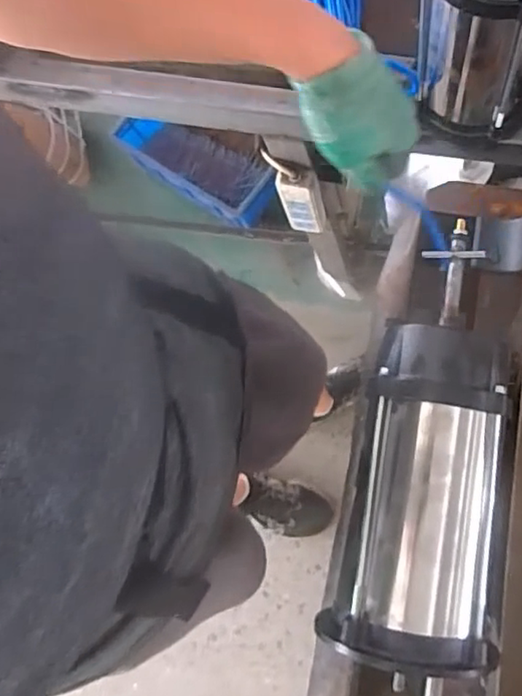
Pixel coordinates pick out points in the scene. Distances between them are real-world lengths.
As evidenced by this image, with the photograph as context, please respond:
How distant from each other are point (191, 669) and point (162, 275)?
41.65 inches

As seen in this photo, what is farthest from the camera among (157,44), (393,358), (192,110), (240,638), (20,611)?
(240,638)

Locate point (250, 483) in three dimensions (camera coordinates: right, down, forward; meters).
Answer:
(0.000, 0.261, 1.270)

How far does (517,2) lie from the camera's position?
39.3 centimetres

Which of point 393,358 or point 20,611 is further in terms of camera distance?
point 393,358

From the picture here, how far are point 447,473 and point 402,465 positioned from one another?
0.036m

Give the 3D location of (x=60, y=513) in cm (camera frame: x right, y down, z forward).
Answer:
(-8.9, 7.5, 32.5)

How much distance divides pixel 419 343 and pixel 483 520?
0.147 metres

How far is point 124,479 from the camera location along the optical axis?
364 millimetres

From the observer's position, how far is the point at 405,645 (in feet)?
1.400

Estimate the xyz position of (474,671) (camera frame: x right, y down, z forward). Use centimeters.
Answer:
(15.5, 22.2, 41.6)

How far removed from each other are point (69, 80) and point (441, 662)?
69.7 cm

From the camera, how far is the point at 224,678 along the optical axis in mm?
1301

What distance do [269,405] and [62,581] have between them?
13.58 inches

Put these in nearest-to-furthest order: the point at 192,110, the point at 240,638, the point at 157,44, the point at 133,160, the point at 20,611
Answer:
the point at 20,611 < the point at 157,44 < the point at 192,110 < the point at 240,638 < the point at 133,160

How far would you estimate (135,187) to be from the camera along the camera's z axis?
1.430 metres

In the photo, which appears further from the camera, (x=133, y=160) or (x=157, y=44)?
(x=133, y=160)

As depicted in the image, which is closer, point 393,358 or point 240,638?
point 393,358

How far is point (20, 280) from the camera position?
260 mm

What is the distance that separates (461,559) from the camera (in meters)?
0.445

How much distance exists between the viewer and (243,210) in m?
1.383

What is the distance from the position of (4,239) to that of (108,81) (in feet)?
1.763

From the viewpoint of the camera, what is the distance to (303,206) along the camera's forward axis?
841 millimetres
